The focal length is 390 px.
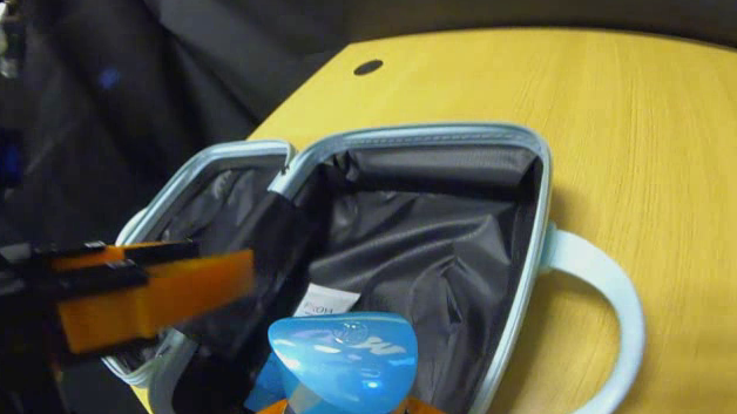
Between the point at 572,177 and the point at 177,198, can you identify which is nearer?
the point at 572,177

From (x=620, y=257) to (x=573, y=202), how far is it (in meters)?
0.071

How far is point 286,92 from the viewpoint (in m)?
0.857

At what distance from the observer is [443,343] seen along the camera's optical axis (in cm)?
25.1

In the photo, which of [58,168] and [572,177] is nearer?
[572,177]

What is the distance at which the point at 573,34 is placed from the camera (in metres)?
0.461

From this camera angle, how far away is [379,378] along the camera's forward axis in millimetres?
89

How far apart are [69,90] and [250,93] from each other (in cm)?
44.9

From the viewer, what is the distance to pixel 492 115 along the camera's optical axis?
414 mm

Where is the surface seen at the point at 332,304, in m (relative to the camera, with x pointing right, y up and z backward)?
(-0.030, -0.096, -0.316)

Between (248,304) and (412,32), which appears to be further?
(412,32)

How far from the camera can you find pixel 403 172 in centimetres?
34.4

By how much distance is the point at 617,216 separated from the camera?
0.868ft

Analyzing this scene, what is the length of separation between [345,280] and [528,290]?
18.1 cm

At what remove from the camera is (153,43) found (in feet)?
2.348

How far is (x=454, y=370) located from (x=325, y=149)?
262mm

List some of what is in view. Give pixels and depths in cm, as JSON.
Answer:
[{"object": "white carry handle", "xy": [601, 360], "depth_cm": 19.1}, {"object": "blue cap", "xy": [343, 366], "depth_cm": 9.1}, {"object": "suitcase", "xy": [522, 278], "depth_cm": 19.2}, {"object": "case", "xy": [441, 224], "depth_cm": 32.2}]

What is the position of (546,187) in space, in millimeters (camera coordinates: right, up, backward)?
(113, 16, -221)
